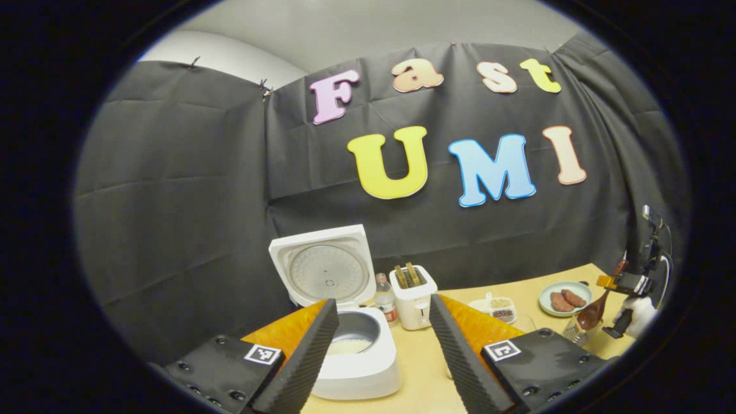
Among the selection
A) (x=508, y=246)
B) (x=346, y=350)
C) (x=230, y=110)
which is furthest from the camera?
(x=230, y=110)

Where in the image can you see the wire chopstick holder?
[572,330]

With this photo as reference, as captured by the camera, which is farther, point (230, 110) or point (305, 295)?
point (230, 110)

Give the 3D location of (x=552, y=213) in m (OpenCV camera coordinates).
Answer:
(0.830, 0.031, 0.651)

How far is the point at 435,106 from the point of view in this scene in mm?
811

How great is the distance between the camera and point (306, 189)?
105.1cm

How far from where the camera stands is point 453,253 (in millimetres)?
851

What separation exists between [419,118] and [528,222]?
731 millimetres

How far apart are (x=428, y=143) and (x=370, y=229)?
20.44 inches

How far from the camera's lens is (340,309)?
1.894 feet

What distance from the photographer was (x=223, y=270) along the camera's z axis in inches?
30.18

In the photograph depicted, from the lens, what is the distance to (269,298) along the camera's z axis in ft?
3.143

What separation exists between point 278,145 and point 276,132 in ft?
0.339

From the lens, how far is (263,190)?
1101mm

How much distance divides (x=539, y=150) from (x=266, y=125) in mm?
1543

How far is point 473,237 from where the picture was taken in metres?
0.815

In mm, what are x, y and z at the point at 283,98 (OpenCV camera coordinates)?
(-573, -817, 1109)

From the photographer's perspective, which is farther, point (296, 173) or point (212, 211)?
point (296, 173)
